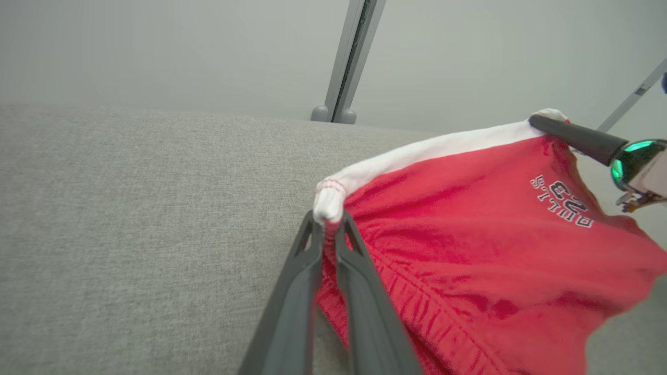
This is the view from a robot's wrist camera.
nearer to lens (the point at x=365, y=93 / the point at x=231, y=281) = The point at x=231, y=281
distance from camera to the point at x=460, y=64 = 0.608 meters
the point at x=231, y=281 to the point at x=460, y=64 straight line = 0.702 meters
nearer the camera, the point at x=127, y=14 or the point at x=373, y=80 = The point at x=127, y=14
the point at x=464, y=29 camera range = 0.550 meters
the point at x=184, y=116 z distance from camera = 0.235 meters
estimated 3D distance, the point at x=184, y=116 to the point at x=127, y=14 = 0.343 meters
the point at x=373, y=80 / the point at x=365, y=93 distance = 0.035 meters
